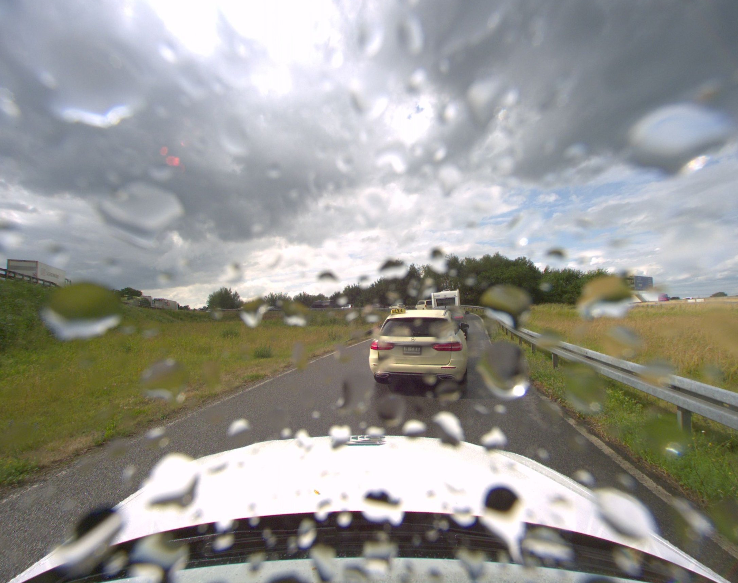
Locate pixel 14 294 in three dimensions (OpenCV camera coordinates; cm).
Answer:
(-2402, 22, 2131)

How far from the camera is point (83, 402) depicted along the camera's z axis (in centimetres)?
599

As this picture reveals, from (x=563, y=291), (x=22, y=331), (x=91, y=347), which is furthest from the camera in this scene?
(x=563, y=291)

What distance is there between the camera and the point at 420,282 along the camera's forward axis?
7535 centimetres

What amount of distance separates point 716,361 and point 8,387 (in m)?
14.8

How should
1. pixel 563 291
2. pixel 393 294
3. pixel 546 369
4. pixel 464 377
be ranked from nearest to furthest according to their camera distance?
pixel 464 377 < pixel 546 369 < pixel 563 291 < pixel 393 294

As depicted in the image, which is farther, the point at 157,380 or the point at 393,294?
the point at 393,294

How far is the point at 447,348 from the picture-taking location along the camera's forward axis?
5565mm

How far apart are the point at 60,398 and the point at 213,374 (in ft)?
9.61

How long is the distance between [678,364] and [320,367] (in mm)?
8240

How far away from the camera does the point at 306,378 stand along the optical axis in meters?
7.14

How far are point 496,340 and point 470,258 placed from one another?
67620 mm

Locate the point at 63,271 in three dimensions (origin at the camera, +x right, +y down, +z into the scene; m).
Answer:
(-39.79, -2.56, 41.30)

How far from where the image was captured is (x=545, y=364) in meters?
7.66

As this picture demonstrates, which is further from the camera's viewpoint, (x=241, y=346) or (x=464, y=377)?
(x=241, y=346)

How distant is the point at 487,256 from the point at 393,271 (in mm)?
21340

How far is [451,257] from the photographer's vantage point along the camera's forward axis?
7343 centimetres

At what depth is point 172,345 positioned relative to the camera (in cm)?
1440

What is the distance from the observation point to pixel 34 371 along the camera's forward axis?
27.0ft

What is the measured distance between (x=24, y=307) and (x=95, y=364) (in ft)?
53.5

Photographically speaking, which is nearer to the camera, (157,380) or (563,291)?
(157,380)

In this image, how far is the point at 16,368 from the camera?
828 centimetres

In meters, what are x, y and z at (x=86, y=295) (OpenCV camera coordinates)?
(-35.81, 0.48, 40.15)
